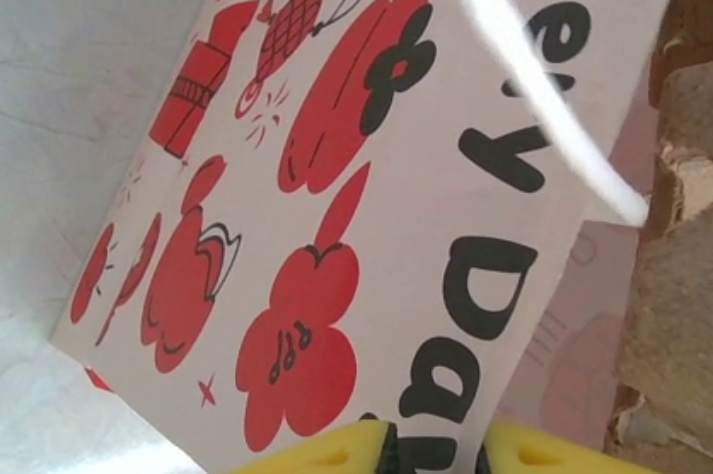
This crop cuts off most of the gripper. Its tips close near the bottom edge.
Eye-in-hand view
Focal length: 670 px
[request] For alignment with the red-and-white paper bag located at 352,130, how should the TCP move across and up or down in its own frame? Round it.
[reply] Shift 2 centimeters left and 2 centimeters up.
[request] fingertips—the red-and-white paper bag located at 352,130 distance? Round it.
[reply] 8 centimeters from the fingertips.
